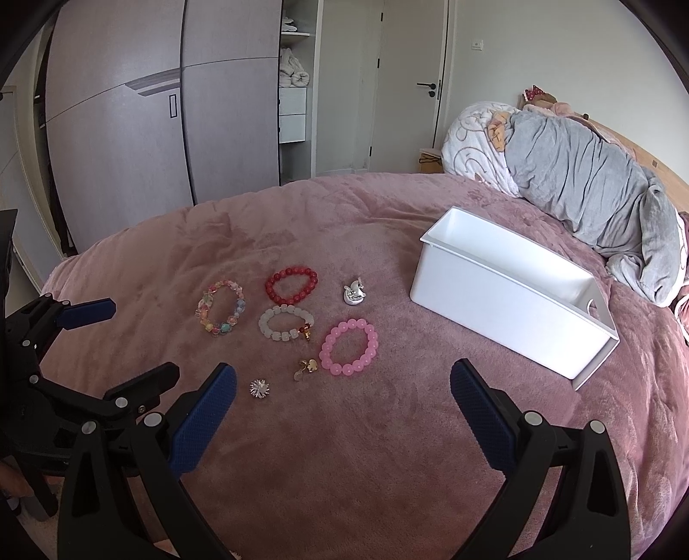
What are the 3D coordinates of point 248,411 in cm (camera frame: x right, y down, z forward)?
(-9.0, 11.8, 21.9)

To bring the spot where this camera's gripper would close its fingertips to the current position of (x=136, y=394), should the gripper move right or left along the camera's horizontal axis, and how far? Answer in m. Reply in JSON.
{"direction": "left", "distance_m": 0.109}

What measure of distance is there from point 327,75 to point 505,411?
256.0cm

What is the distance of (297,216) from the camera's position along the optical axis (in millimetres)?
482

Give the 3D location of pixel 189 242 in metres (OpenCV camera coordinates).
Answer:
(-0.269, -0.076, 0.398)

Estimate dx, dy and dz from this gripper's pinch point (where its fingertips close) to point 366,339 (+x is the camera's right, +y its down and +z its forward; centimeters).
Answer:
(2.4, 2.4, 16.9)

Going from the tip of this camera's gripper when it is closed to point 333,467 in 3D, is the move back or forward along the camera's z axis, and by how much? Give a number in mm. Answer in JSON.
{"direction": "forward", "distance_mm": 55}

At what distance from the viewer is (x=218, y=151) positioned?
1319mm

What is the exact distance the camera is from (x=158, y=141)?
104.0 centimetres

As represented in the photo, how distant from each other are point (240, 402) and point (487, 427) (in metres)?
0.225

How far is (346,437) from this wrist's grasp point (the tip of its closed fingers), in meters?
0.126

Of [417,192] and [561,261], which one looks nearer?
[561,261]

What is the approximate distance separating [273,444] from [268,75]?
1761 mm

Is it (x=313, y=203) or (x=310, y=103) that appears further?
(x=310, y=103)

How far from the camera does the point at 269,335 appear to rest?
0.953 feet

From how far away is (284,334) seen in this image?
29.0 centimetres

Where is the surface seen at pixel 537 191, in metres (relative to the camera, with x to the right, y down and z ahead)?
(0.689, -0.338, 0.713)

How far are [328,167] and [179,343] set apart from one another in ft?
8.201

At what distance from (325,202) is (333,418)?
410mm

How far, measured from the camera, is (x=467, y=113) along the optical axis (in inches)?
32.90

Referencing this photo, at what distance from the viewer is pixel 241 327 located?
11.58 inches

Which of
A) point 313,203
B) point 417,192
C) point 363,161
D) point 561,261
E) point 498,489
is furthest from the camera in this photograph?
point 363,161

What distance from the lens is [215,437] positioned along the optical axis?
192 mm

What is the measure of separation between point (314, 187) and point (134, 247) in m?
0.397

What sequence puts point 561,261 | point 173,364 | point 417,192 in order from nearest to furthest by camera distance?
1. point 173,364
2. point 561,261
3. point 417,192

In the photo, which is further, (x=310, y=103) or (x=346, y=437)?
(x=310, y=103)

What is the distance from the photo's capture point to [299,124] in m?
1.539
